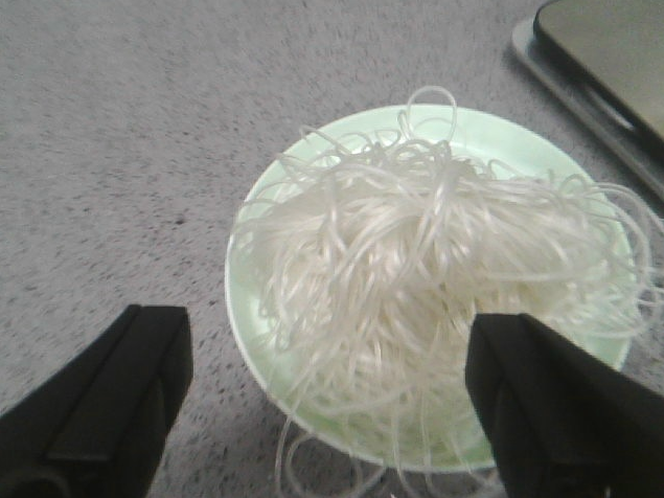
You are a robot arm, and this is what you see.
**what is distance of the spot at pixel (417, 414) to the camera
(A) 9.9 cm
(B) 20.9 cm
(C) 6.9 cm
(D) 14.4 cm**
B

**I need to know: is the spot at pixel (95, 429) over 4.1 cm from the camera?
(A) Yes
(B) No**
A

**Is the spot at pixel (593, 365) nearer than 4 cm to the camera or not?
(A) Yes
(B) No**
B

**Is the spot at pixel (394, 250) less than 8 cm from the camera?
(A) Yes
(B) No**
B

**distance from the spot at pixel (394, 250) to the spot at pixel (417, 414)?
(A) 12.1 cm
(B) 7.0 cm**
B

**Guess how far the spot at pixel (214, 433) is from the lens.
(A) 7.0 cm
(B) 12.6 cm
(C) 22.7 cm**
C

**Say the depth of the spot at pixel (320, 452).
(A) 15.5 cm
(B) 21.9 cm
(C) 43.8 cm
(D) 31.0 cm**
B

**Along the viewing direction, how far away is the spot at pixel (172, 144)?
(A) 56.4 cm
(B) 17.6 cm
(C) 101.1 cm
(D) 31.5 cm**
D

